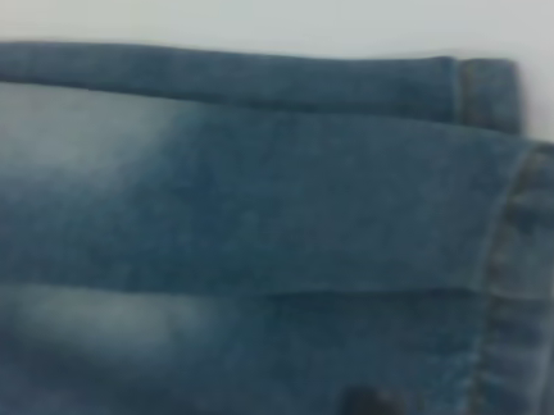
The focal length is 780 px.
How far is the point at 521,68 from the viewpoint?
0.255 m

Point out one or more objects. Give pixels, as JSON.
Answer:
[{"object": "leg", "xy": [227, 240]}]

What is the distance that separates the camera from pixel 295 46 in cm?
28.3

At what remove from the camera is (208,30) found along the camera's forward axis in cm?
29.7

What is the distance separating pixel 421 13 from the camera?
0.270m

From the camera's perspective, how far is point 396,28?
10.58 inches
